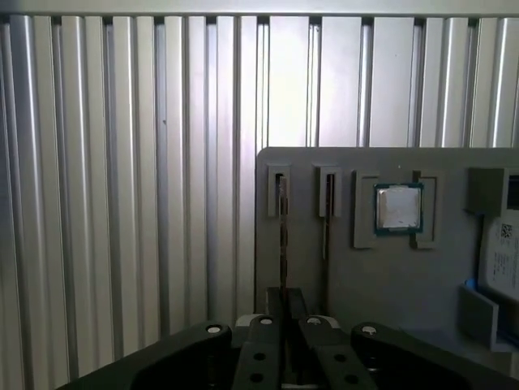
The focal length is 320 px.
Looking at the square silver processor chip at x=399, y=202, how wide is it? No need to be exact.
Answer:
3 cm
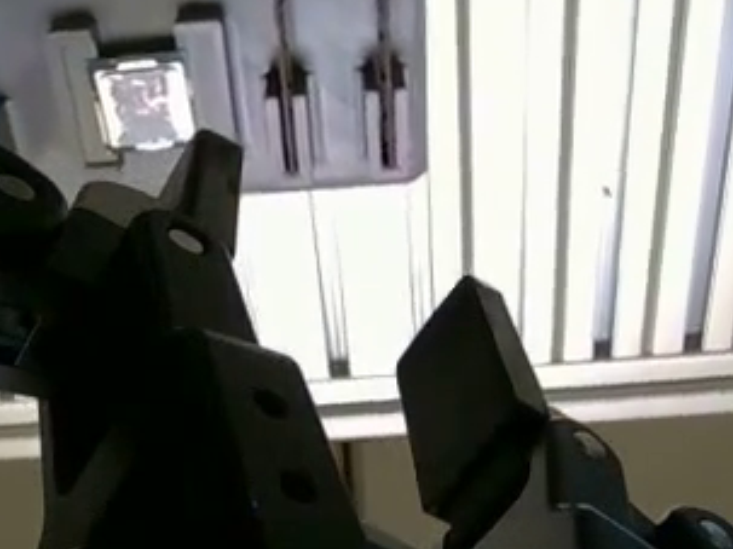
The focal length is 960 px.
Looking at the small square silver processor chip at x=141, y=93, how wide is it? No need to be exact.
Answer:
4 cm
